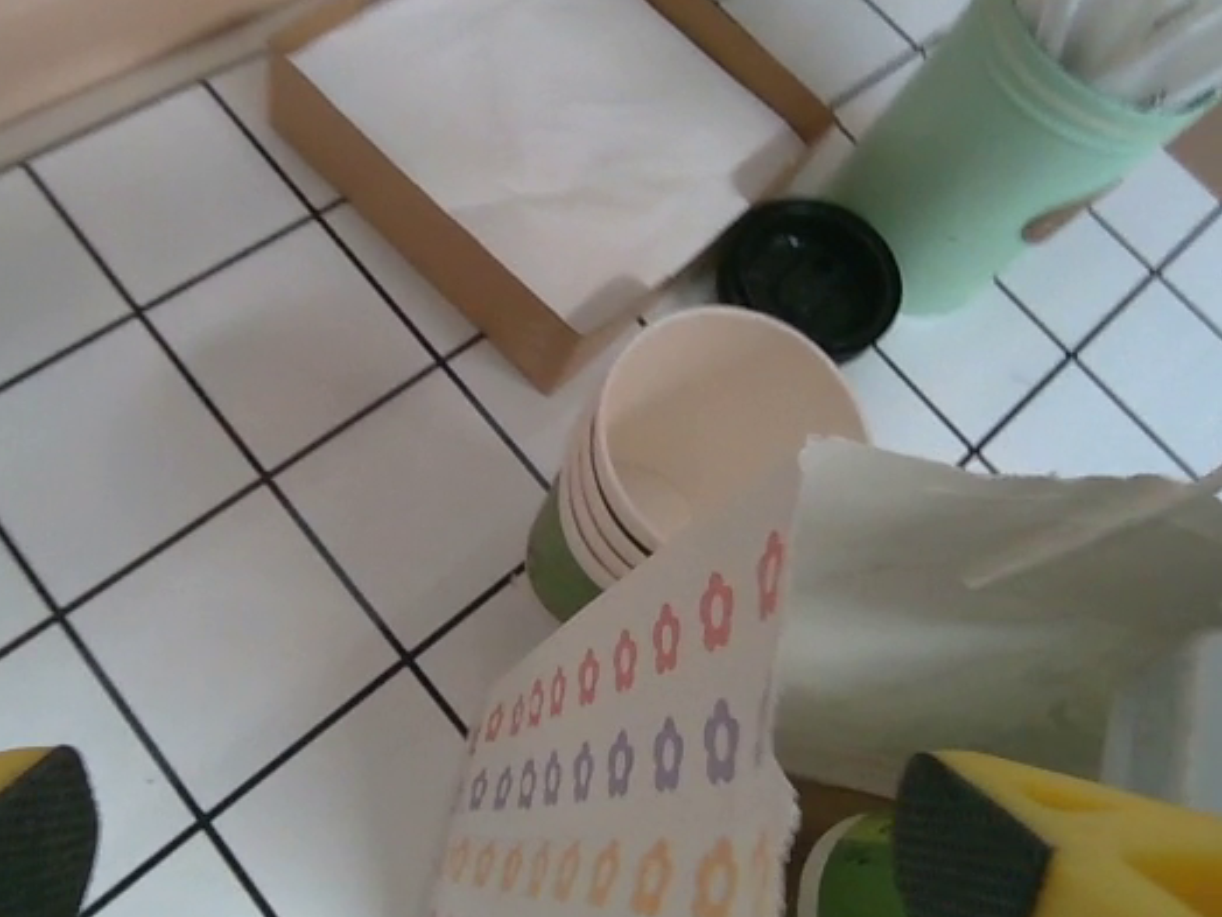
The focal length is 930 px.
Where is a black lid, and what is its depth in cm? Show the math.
Location: (803, 264)
Opposite edges: (731, 228), (897, 313)
Span in the image = √((897 − 731)² + (313 − 228)²) = 186 px
Real span ≈ 9.4 cm
Depth = focal length × real span ÷ span in the image = 930 × 9.4 ÷ 186 = 47.0 cm
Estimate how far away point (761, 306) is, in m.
0.46
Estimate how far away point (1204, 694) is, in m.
0.14
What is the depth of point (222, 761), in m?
0.36
